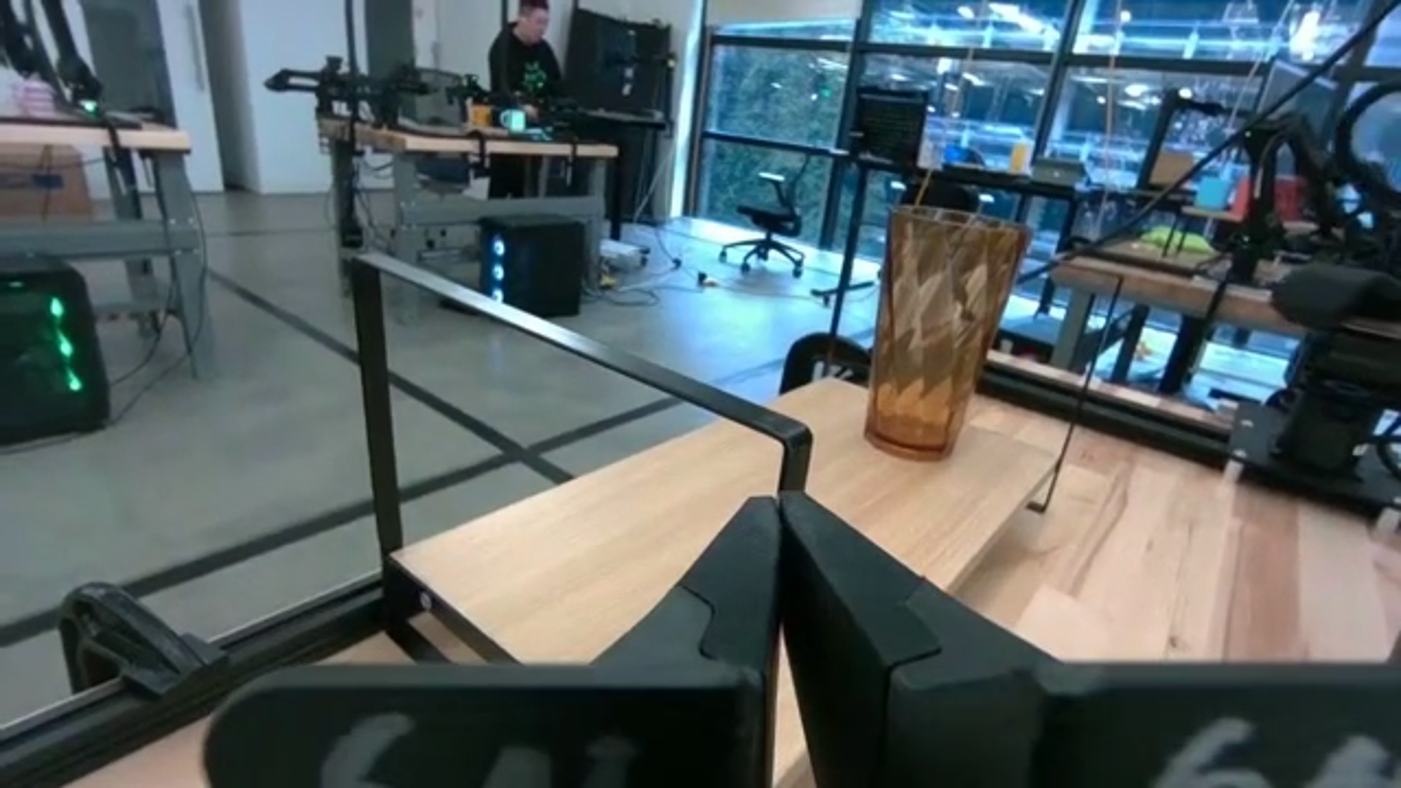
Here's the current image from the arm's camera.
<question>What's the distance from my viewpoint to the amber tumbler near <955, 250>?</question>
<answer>Roughly 42.7cm</answer>
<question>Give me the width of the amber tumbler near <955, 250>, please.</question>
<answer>Roughly 7.1cm</answer>
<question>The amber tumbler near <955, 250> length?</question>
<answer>Roughly 16.0cm</answer>
